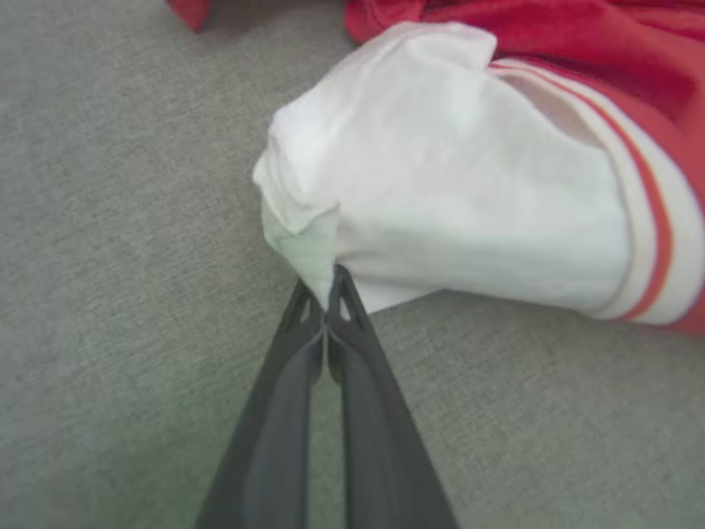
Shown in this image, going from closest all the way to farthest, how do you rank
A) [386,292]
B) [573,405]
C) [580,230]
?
[580,230]
[386,292]
[573,405]

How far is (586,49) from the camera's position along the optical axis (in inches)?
4.56

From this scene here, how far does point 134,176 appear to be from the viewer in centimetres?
11.7

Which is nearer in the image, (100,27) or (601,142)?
(601,142)

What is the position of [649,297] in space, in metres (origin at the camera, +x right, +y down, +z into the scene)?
(0.072, 0.008, 0.094)

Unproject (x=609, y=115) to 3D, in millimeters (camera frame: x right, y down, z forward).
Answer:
(64, -37, 94)

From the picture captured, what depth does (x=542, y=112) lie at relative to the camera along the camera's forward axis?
0.328 ft

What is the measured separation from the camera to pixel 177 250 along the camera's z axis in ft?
0.375

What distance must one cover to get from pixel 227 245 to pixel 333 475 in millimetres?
80

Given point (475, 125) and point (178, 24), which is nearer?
point (475, 125)

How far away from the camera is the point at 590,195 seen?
8.8 centimetres

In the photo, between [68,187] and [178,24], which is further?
[178,24]

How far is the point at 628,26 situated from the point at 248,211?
13.0cm

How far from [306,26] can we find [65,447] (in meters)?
0.173

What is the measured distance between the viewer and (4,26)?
0.404 ft

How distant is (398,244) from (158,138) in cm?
9.5

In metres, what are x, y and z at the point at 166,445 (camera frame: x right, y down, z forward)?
(-0.057, 0.055, 0.104)

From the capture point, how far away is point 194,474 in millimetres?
105

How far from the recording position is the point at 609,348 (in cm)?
13.7

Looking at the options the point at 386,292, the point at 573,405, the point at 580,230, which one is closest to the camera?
the point at 580,230

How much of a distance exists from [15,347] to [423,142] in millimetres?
139

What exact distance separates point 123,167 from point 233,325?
0.069 m

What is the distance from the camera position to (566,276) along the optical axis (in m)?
0.092
